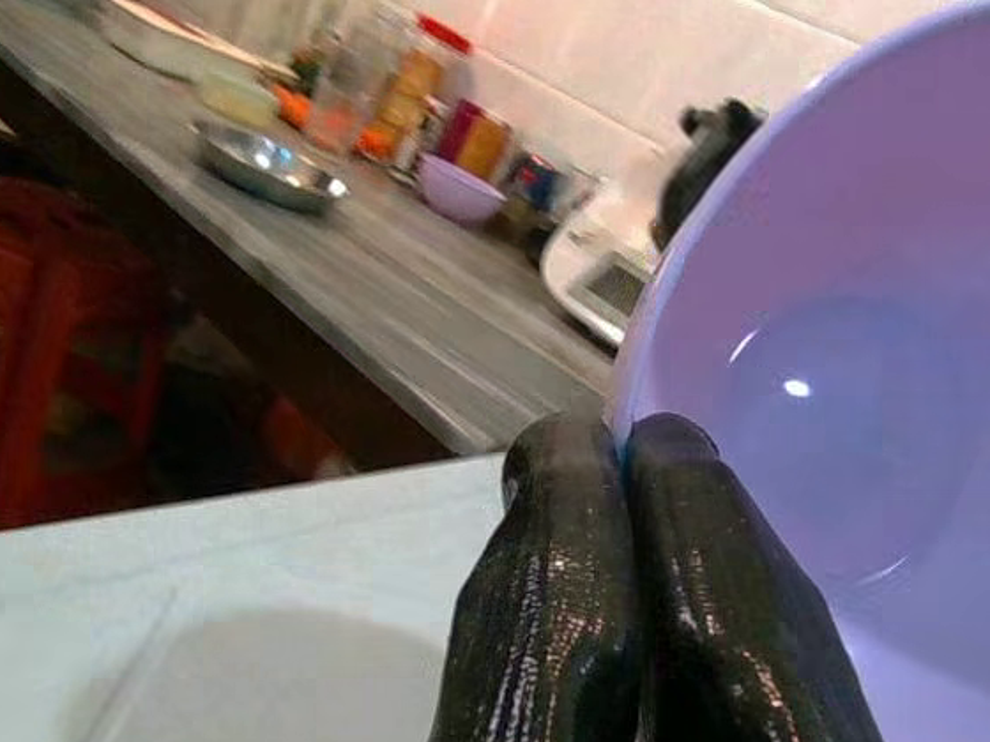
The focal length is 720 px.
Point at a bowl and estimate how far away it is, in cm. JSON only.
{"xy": [455, 193], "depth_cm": 104.3}
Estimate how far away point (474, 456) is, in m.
0.434
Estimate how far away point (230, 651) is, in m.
0.215
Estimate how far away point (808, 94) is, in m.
0.091
